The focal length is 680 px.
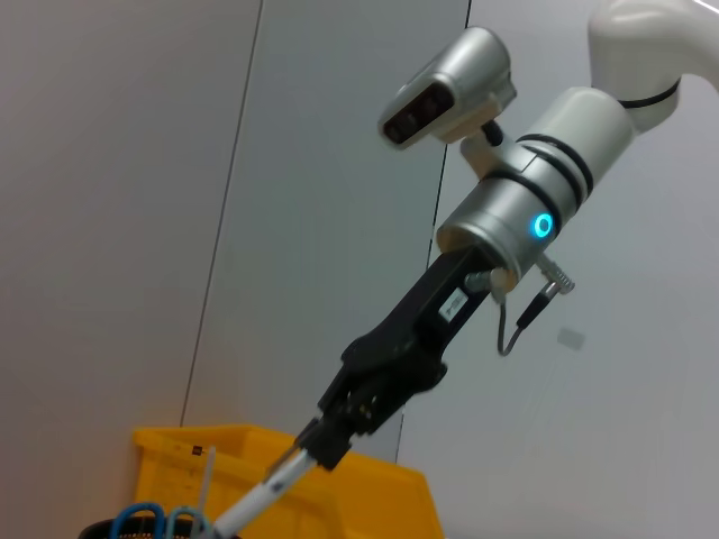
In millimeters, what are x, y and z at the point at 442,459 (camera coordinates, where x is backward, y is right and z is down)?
(-877, 114, 239)

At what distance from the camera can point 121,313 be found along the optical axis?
503 millimetres

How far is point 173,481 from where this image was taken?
19.65 inches

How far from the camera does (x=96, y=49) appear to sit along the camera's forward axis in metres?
0.47

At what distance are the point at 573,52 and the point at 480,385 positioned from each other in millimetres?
447

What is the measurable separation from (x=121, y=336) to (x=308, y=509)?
188 millimetres

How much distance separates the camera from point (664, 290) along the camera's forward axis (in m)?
0.79

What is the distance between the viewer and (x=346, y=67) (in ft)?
2.38

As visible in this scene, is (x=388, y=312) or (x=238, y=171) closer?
(x=238, y=171)

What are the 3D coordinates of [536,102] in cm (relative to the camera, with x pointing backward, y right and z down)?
(-90.2, 24.1, -22.4)

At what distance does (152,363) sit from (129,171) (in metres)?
0.15

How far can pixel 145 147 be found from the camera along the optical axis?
0.51 m

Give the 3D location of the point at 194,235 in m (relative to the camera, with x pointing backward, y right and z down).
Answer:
(-0.558, -0.128, -0.031)

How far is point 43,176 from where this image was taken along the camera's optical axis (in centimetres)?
44.1

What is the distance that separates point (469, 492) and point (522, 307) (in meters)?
0.24

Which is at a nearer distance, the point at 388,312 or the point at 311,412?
the point at 311,412

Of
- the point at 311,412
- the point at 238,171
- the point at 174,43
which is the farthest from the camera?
the point at 311,412

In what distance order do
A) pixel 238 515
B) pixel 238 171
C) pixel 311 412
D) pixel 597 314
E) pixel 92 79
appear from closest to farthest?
pixel 238 515 < pixel 92 79 < pixel 238 171 < pixel 311 412 < pixel 597 314

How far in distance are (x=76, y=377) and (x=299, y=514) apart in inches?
7.09

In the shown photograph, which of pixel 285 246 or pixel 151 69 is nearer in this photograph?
pixel 151 69

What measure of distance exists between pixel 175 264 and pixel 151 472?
0.519 feet

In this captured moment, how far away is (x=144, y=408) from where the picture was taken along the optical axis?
1.737 feet

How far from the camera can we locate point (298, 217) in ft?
2.22
